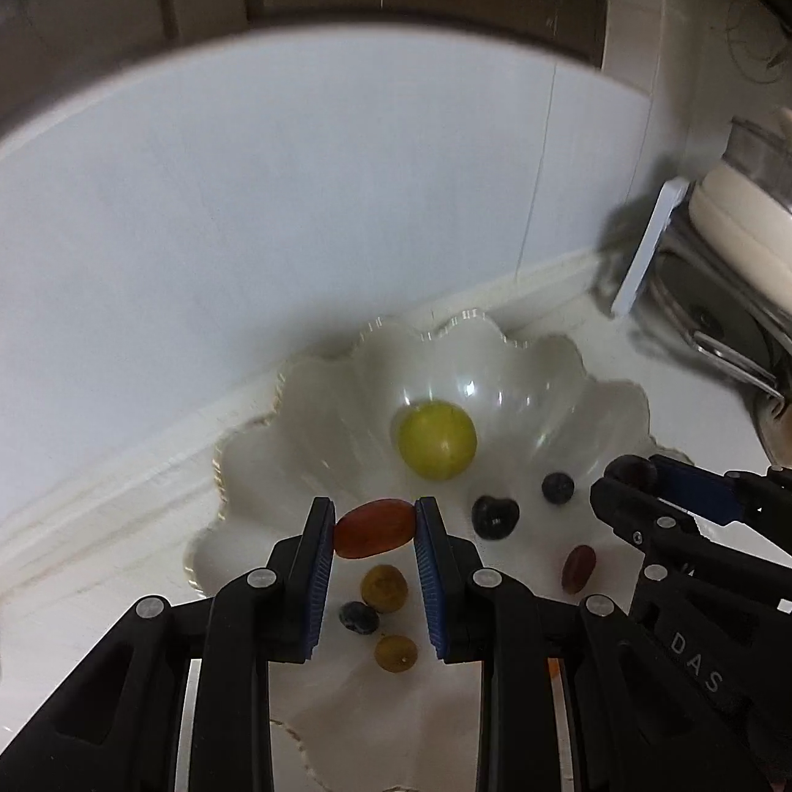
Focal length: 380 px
Question: Do you know how wide the yellow-green fruit at (x=437, y=436) is? Answer in meters.
Answer: 0.046 m.

